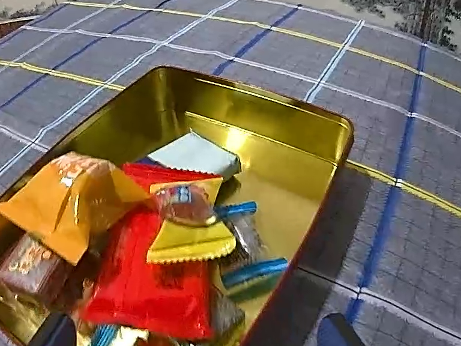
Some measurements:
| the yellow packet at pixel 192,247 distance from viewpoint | 17.3 cm. |
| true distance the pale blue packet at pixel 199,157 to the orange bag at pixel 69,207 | 11.8 cm. |
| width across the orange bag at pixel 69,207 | 5.7 cm. |
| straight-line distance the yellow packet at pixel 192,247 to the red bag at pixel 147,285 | 2.9 cm. |
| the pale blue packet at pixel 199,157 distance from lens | 26.3 cm. |
